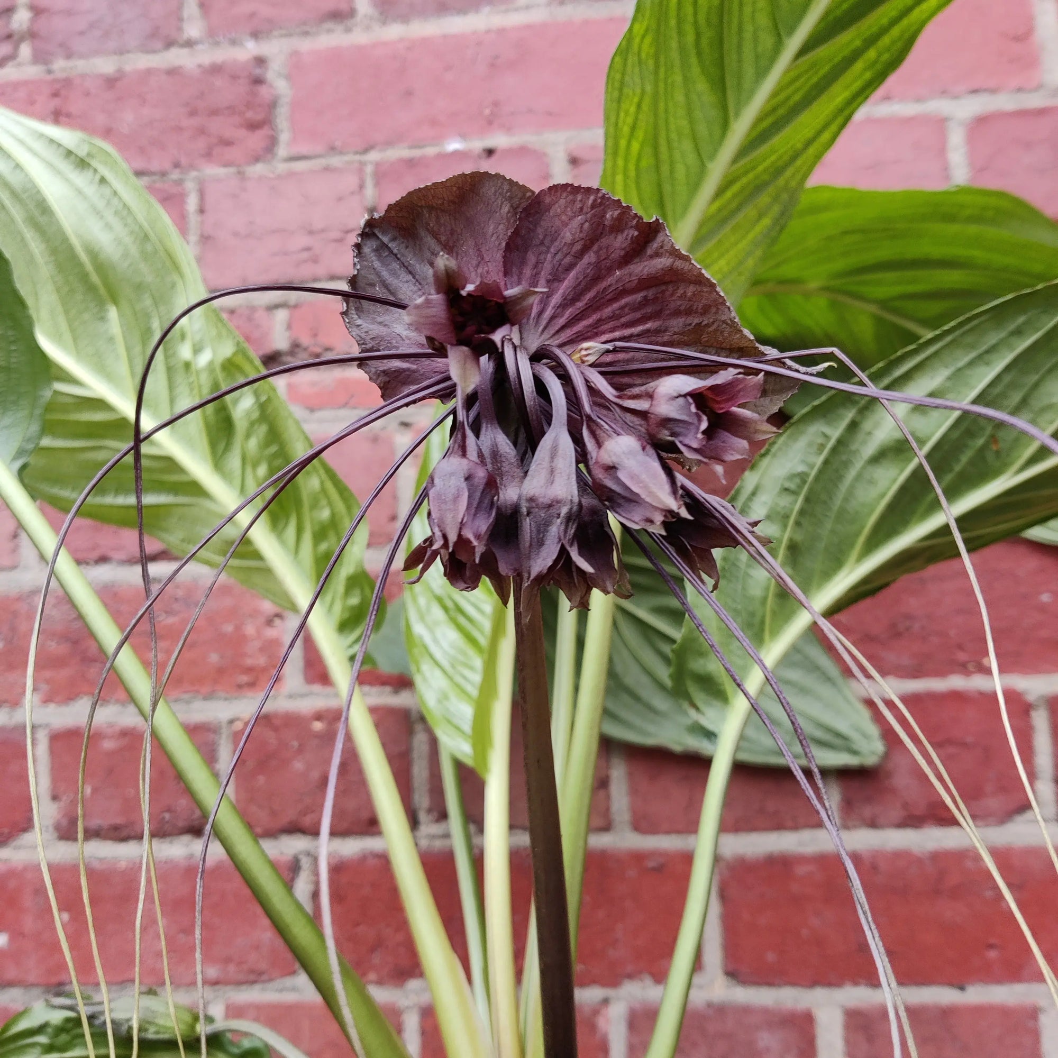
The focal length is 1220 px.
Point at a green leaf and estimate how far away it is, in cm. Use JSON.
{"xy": [449, 644], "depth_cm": 65.6}
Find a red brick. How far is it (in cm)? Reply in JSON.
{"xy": [452, 85], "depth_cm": 86.2}
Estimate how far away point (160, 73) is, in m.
0.892
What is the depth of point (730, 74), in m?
0.546
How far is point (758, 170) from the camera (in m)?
0.570
